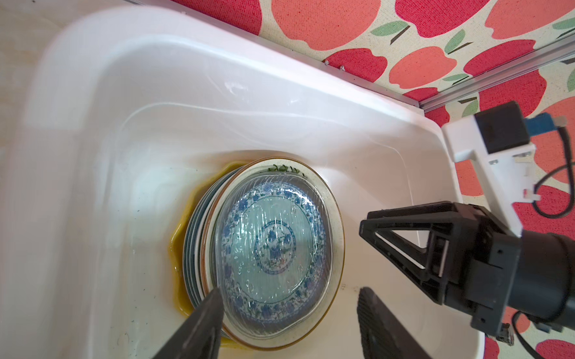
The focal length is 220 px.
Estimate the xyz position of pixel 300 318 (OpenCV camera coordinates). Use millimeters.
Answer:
(13, 135, 230)

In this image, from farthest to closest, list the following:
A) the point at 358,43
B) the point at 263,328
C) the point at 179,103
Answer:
the point at 358,43 > the point at 263,328 > the point at 179,103

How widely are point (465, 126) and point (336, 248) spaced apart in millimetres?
177

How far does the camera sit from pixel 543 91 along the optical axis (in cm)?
51.0

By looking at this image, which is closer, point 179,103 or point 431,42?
point 179,103

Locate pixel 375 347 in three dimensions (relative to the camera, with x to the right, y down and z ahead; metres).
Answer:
(0.031, 0.056, 0.078)

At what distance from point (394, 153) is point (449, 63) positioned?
43.7cm

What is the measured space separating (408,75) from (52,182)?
67.0 cm

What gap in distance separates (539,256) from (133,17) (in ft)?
0.823

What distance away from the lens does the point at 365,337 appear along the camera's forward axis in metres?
0.087

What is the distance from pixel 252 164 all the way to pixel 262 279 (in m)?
0.111

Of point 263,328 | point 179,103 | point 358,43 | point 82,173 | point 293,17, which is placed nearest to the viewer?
point 82,173

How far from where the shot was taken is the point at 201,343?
2.85 inches

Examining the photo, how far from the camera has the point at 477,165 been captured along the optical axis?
0.547 ft

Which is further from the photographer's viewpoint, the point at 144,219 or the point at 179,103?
the point at 144,219

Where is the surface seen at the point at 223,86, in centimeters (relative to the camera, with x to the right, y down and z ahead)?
(-3.5, -4.9, 12.1)

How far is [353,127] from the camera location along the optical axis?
20.3cm

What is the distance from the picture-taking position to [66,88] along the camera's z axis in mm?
68

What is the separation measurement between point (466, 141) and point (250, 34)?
0.337m

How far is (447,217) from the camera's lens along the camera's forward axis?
0.524 ft

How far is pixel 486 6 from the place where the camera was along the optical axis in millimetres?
373

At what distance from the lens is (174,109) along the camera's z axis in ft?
0.444

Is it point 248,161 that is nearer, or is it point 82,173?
point 82,173
